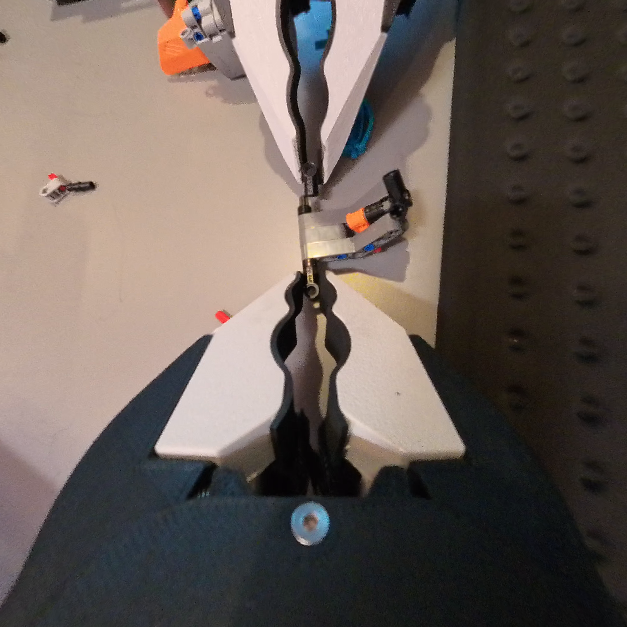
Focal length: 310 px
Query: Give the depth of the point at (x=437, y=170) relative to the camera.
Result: 165 mm
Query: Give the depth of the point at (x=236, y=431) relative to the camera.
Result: 68 mm
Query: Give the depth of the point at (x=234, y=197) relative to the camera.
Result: 181 mm
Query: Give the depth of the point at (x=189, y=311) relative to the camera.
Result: 168 mm
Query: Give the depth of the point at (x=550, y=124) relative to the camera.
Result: 140 mm
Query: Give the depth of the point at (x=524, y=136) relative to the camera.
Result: 141 mm
